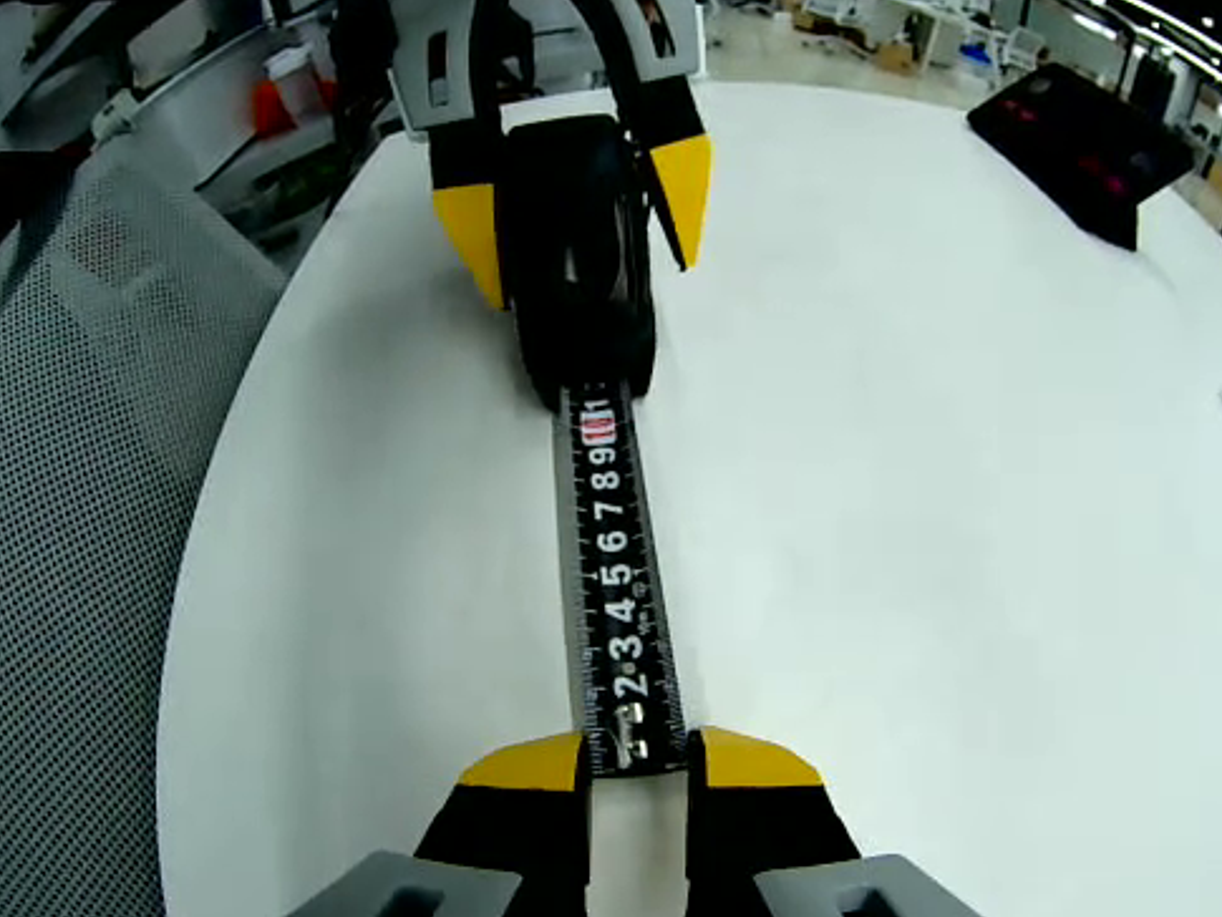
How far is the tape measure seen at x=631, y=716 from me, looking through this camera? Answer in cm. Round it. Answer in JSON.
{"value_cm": 12}
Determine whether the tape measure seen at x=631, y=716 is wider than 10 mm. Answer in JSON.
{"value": true}
